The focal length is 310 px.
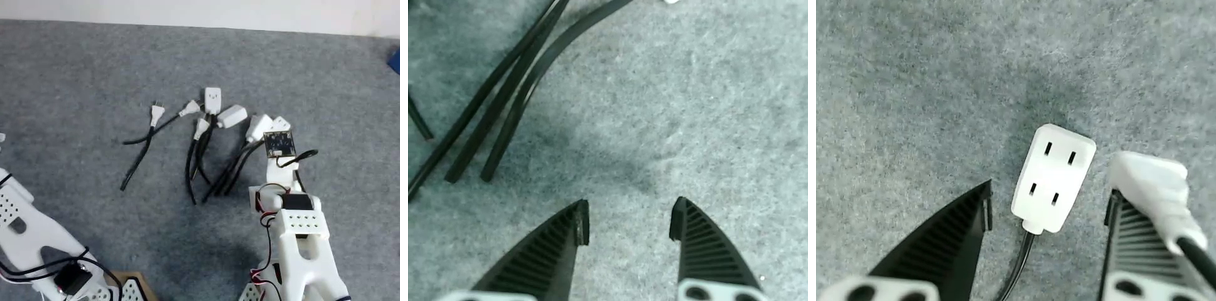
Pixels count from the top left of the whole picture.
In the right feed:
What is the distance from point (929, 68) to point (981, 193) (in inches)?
4.33

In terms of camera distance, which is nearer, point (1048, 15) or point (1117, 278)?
point (1117, 278)

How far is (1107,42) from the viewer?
17.2 cm

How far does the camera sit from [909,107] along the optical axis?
0.682ft

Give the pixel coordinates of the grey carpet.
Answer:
(893, 64)

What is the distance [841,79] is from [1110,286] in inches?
8.74

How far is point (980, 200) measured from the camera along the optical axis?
12.4 cm

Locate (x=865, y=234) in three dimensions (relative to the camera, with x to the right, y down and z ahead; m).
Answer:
(-0.113, 0.063, 0.232)

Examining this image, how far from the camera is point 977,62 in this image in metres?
0.192

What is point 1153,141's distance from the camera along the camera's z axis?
173 millimetres

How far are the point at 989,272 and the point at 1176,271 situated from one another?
15.2 cm

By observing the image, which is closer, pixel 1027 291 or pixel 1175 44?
pixel 1175 44

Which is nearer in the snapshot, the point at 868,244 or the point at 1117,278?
the point at 1117,278

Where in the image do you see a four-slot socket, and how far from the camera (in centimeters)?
(1054, 177), 16.6 centimeters

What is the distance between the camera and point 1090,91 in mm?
178

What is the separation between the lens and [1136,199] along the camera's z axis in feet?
0.344

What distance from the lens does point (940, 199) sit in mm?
212

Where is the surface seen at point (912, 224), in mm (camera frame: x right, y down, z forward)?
(-74, 52, 221)
